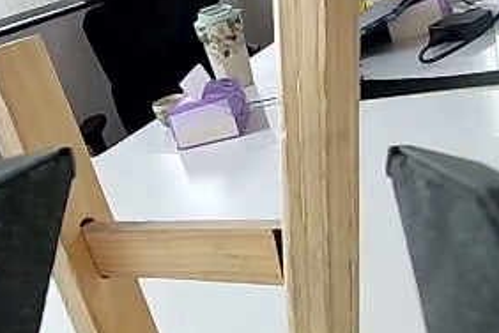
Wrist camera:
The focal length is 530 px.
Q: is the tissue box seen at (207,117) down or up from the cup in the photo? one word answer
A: Down.
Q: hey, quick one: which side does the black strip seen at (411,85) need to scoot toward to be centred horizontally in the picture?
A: Left.
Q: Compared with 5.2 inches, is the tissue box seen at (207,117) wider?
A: No.
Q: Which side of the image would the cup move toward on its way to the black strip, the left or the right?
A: Right.
